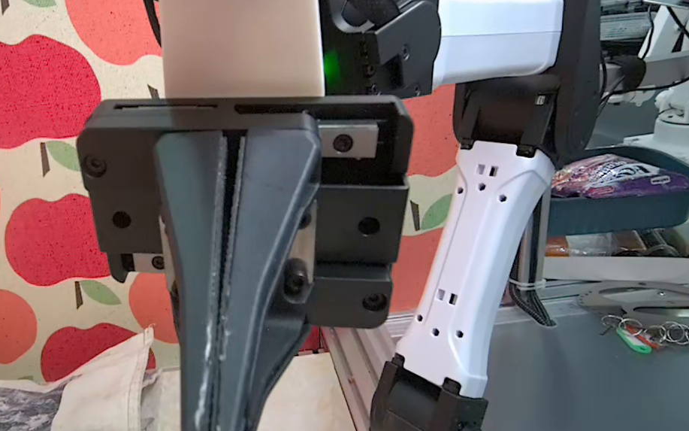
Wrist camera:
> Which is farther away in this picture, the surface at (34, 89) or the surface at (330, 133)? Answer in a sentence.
Of the two, the surface at (34, 89) and the surface at (330, 133), the farther is the surface at (34, 89).
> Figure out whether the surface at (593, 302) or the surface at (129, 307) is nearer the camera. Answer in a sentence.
In the comparison between the surface at (129, 307) and the surface at (593, 302), the closer to the camera is the surface at (129, 307).
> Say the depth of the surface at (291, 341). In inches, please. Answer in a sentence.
The surface at (291, 341) appears at a camera distance of 6.0 inches.
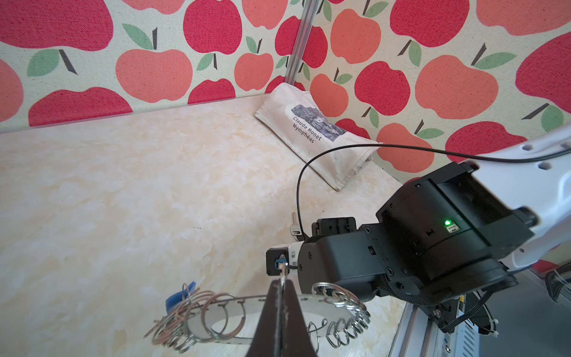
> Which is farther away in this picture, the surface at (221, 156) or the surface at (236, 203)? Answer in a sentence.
Of the two, the surface at (221, 156) and the surface at (236, 203), the farther is the surface at (221, 156).
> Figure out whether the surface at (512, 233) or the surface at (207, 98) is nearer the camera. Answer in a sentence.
In the comparison between the surface at (207, 98) and the surface at (512, 233), the closer to the camera is the surface at (512, 233).
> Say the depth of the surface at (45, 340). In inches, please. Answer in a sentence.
The surface at (45, 340) appears at a camera distance of 8.9 inches.
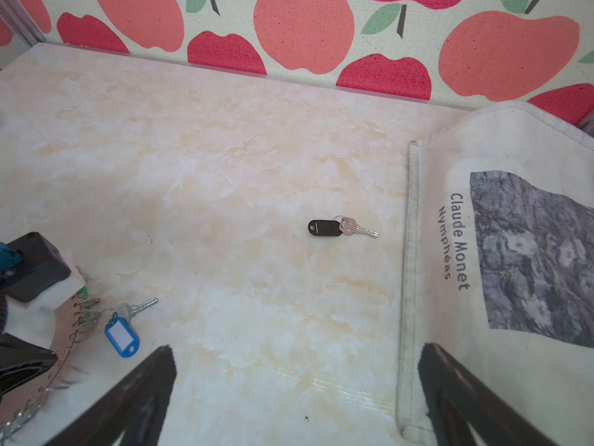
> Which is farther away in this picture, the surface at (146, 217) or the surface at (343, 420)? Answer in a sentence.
Of the two, the surface at (146, 217) and the surface at (343, 420), the farther is the surface at (146, 217).
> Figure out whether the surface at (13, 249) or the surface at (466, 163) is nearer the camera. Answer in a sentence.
In the comparison between the surface at (466, 163) and the surface at (13, 249), the closer to the camera is the surface at (13, 249).
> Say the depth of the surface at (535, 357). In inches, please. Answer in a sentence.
The surface at (535, 357) appears at a camera distance of 8.1 inches.
